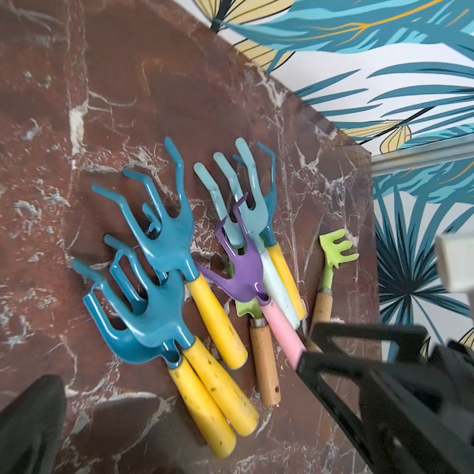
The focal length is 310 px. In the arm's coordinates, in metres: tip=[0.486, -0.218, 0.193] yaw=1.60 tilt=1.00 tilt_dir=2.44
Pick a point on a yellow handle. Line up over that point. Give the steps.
Yellow handle: at (226, 393)
Where the gripper would land: (33, 328)
Gap right in the image ~ 0.156 m
Gap up in the image ~ -0.065 m
Image right, in the arm's axes = (cos(yaw), sin(yaw)) = (cos(1.60), sin(1.60)) = (-0.029, 1.000)
Image up, in the arm's axes = (-sin(yaw), cos(yaw)) = (-1.000, -0.029)
Move = gap right * image right + gap up * image up = 0.156 * (-0.029, 1.000) + (-0.065) * (-1.000, -0.029) = (0.060, 0.158) m
Target = tip + move = (0.486, -0.218) + (0.060, 0.158) = (0.546, -0.060) m
Distance to move = sqrt(0.060**2 + 0.158**2) = 0.169 m
Already lined up (within 0.02 m)? 0.169 >= 0.02, so no
